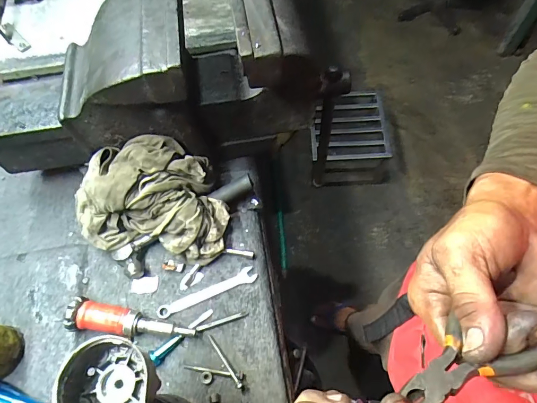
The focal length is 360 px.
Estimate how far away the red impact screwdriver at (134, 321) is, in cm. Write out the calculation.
Edge pixels: (64, 313), (197, 332)
Real span across the line of sight ~ 19.2 cm
Span in pixels = sqrt((197 - 64)**2 + (332 - 313)**2) = 134 px
Distance = focal length * real span / span in pixels = 360 * 19.2 / 134 = 51.6 cm
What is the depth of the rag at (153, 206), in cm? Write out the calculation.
Edge pixels: (75, 208), (228, 208)
Real span across the line of sight ~ 23.2 cm
Span in pixels = 228 - 75 = 153 px
Distance = focal length * real span / span in pixels = 360 * 23.2 / 153 = 54.6 cm
